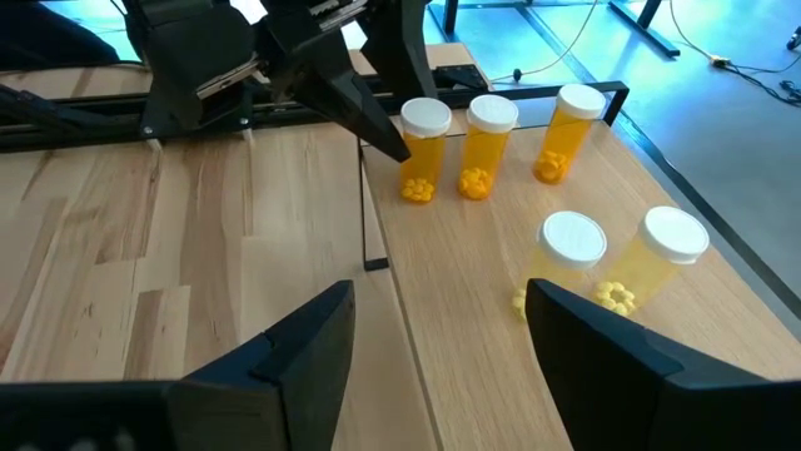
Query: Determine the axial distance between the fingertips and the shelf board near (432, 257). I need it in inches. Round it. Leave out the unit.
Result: 4
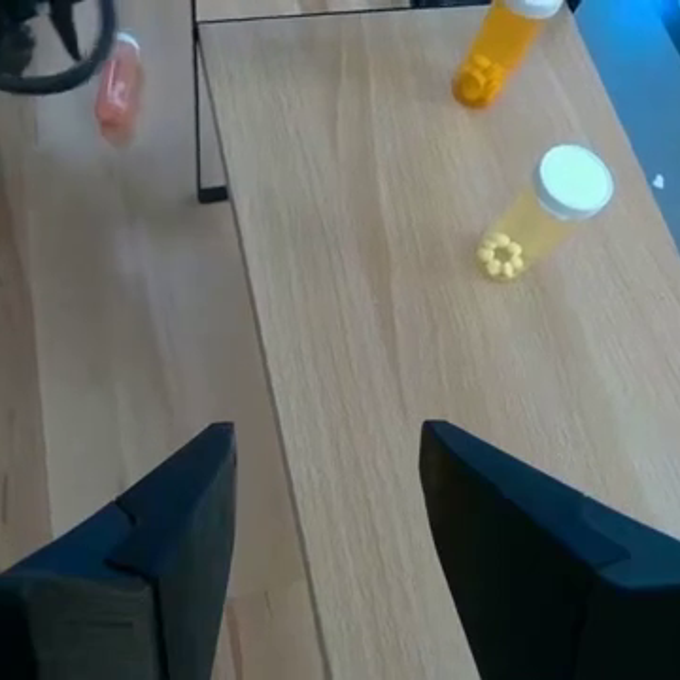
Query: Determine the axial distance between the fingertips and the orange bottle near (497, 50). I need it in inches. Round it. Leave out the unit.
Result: 8
